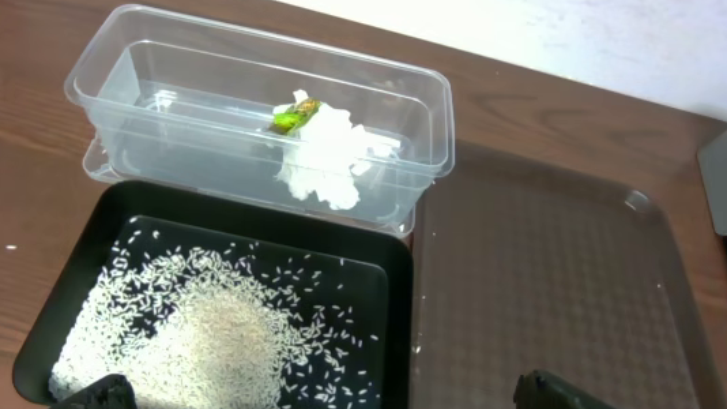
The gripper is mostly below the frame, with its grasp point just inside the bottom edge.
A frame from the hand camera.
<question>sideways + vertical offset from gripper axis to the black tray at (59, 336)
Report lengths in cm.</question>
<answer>left by 20.0 / down by 14.0</answer>
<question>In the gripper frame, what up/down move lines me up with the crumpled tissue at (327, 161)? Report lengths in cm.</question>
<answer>down by 3.1</answer>
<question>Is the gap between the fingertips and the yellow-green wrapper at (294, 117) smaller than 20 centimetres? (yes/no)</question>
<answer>No</answer>
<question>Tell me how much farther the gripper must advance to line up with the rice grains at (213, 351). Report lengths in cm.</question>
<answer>20.5</answer>
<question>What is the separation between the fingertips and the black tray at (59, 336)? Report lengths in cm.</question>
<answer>31.3</answer>
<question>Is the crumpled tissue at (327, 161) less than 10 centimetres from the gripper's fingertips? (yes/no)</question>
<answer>No</answer>
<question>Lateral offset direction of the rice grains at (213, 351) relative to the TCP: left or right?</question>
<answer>left</answer>
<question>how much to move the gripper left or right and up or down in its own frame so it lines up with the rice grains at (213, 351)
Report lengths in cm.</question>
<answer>left by 8.7 / down by 16.2</answer>
